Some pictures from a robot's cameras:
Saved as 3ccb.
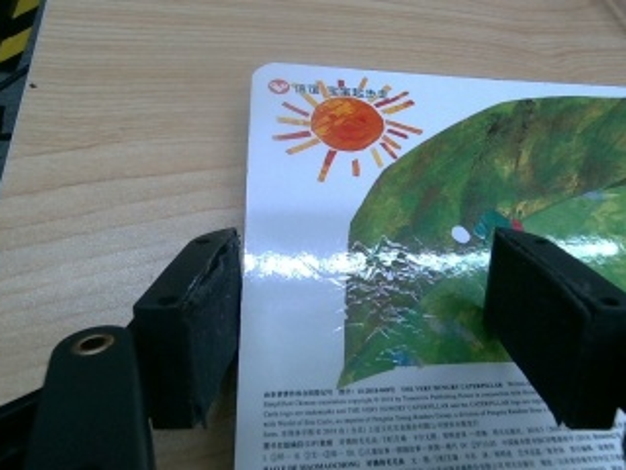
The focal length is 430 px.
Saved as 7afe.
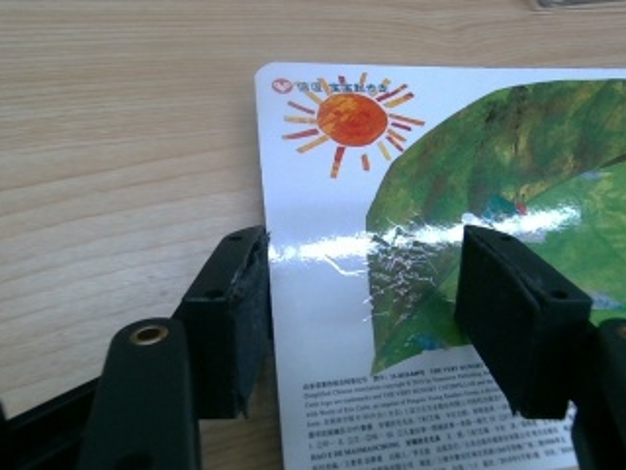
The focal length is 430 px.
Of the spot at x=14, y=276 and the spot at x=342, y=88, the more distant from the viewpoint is the spot at x=342, y=88.
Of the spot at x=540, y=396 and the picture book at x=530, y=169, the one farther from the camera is the picture book at x=530, y=169.
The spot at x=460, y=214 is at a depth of 120 mm.
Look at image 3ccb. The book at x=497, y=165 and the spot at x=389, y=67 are 64 mm apart.
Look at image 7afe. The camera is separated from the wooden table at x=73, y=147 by 132 mm.
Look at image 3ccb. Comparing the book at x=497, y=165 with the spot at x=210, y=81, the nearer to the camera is the book at x=497, y=165.
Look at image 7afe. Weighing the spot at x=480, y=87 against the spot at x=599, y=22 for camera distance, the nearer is the spot at x=480, y=87.
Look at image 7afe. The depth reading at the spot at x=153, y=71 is 151 mm.
